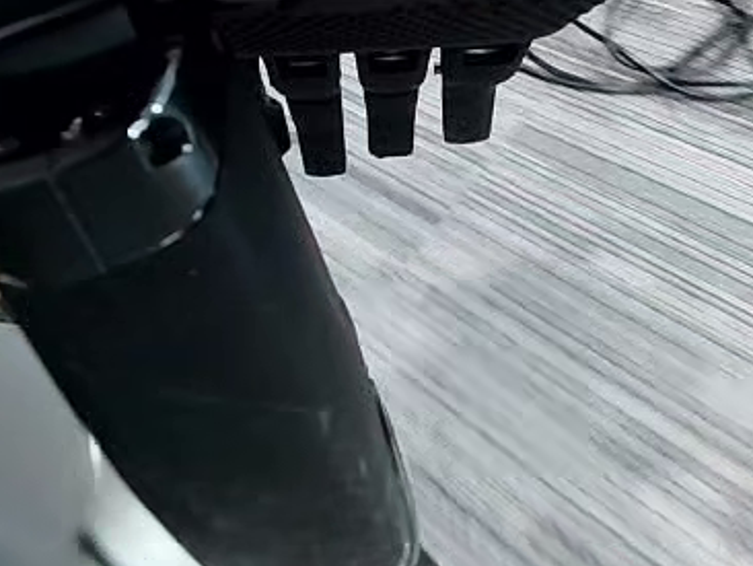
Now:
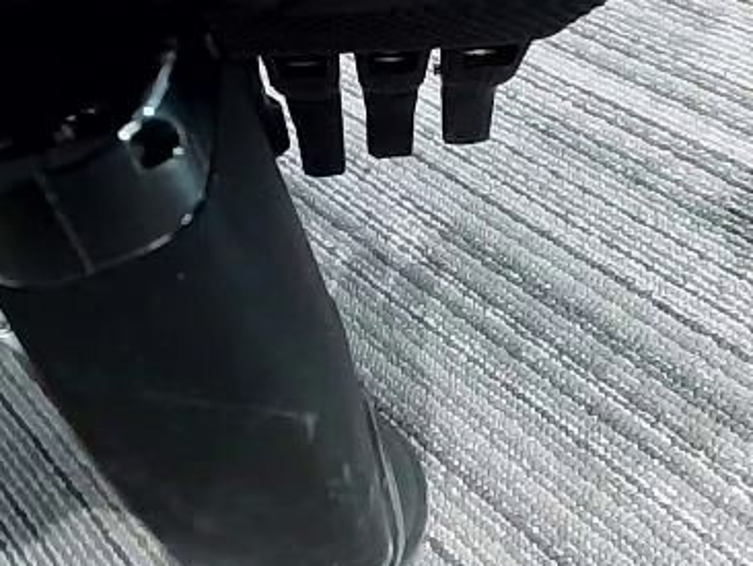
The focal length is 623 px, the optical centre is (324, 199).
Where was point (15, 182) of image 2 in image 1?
on the gripper
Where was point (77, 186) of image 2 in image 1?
on the gripper
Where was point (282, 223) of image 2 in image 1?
on the gripper
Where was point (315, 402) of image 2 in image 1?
on the gripper
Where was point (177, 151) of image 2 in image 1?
on the gripper
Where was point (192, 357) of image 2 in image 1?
on the gripper
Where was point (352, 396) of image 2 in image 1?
on the gripper
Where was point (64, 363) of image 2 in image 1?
on the gripper
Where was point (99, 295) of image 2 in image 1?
on the gripper
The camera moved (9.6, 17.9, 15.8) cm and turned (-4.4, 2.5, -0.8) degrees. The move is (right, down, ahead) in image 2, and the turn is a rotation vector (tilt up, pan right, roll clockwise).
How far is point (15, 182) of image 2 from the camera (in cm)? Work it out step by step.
Match in image 1: it moves with the camera, so can't triangulate
Estimated depth: about 5.8 cm
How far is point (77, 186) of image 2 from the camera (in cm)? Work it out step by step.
Match in image 1: it moves with the camera, so can't triangulate
Estimated depth: about 5.9 cm
